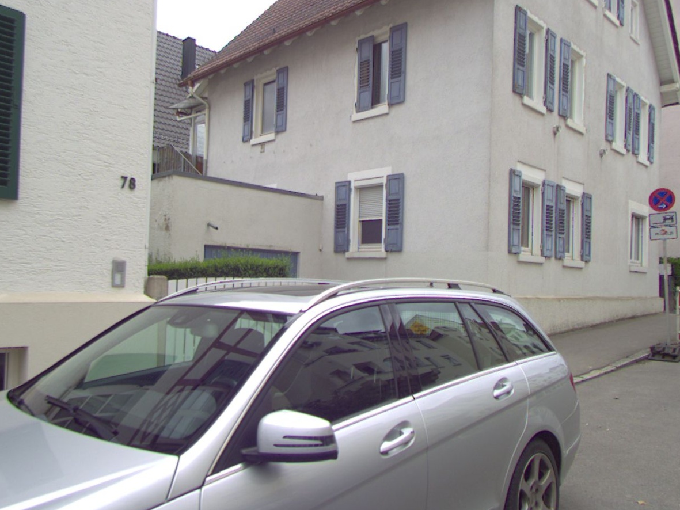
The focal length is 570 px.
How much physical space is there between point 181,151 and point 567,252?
1127 cm

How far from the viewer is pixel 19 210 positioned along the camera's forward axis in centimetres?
464

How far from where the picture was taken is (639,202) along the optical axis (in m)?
16.4

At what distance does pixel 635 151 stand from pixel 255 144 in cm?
1001

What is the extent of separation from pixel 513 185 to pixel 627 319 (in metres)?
5.89

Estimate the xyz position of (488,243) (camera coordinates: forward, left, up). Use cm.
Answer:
(1052, -259, 20)

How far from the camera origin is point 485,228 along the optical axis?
10.6 meters

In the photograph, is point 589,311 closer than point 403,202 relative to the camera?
No

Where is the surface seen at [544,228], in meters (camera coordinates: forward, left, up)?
(12.12, -4.09, 0.51)

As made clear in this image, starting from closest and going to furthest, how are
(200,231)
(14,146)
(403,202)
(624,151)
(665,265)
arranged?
1. (14,146)
2. (200,231)
3. (403,202)
4. (624,151)
5. (665,265)

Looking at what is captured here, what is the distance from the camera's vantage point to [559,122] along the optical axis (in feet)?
40.9

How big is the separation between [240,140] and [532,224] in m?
7.81

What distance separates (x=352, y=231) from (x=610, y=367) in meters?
5.61

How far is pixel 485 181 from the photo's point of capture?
10.6 meters

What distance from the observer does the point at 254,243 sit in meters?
11.7

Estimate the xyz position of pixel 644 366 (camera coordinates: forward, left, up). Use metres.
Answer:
(9.37, -4.62, -1.65)

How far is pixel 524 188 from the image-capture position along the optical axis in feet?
37.1

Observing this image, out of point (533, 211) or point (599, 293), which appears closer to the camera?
point (533, 211)

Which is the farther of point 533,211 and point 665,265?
point 665,265

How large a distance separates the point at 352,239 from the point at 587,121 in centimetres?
598

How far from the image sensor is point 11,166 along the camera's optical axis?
4481 mm

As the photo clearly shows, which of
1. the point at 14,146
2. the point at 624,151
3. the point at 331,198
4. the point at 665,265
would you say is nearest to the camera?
the point at 14,146

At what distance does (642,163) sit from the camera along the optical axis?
16.6 metres
